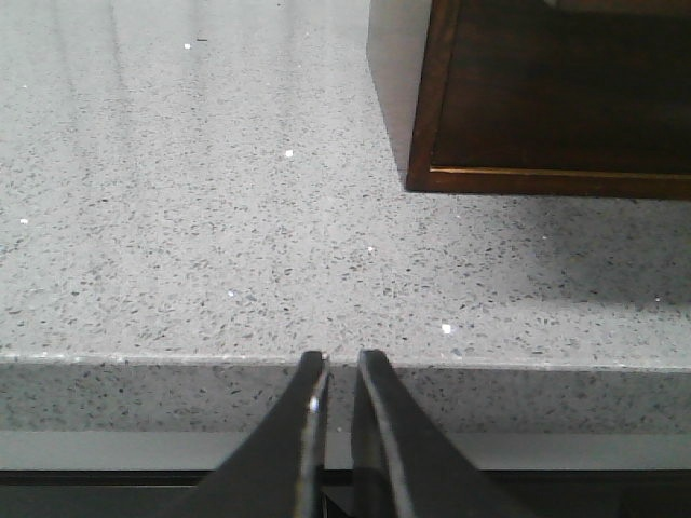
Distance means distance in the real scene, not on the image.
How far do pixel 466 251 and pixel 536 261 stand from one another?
30 millimetres

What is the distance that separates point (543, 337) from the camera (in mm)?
194

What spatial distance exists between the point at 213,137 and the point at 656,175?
0.244 m

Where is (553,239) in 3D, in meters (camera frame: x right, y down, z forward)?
(0.096, 0.001, 0.247)

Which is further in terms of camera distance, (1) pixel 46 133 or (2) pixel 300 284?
(1) pixel 46 133

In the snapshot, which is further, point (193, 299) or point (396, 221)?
point (396, 221)

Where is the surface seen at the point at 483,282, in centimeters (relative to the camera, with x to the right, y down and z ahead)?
(5.6, 1.8, 21.9)

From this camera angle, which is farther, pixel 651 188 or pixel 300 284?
pixel 651 188

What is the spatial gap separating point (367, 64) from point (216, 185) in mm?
237

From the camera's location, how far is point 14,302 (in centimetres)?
19.5

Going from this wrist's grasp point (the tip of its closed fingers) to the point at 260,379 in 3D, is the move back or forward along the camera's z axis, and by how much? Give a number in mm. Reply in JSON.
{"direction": "forward", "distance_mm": 65}

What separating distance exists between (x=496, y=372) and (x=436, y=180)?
0.389ft

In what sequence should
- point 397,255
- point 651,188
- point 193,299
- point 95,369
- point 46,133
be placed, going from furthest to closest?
point 46,133, point 651,188, point 397,255, point 193,299, point 95,369

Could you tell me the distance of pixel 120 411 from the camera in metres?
0.187

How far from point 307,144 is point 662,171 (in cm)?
19.2

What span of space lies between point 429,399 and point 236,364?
0.222 ft

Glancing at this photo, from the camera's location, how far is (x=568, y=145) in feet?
0.872

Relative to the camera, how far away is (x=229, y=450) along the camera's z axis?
0.647 ft

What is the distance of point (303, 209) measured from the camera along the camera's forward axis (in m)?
0.257

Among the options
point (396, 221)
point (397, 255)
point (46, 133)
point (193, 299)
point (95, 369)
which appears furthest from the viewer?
point (46, 133)

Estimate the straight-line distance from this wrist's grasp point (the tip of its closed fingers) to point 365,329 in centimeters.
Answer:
7.7

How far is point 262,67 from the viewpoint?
1.417 ft

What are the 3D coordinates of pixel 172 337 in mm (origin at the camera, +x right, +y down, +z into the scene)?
(-60, 34, 185)

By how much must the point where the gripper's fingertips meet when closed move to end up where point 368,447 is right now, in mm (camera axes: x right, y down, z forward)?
(4, 2, -26)

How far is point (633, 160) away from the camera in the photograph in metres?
0.272

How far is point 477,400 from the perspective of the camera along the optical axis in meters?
0.189

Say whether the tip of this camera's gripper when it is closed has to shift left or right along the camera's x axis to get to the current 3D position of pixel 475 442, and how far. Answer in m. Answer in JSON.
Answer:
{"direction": "right", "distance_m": 0.049}
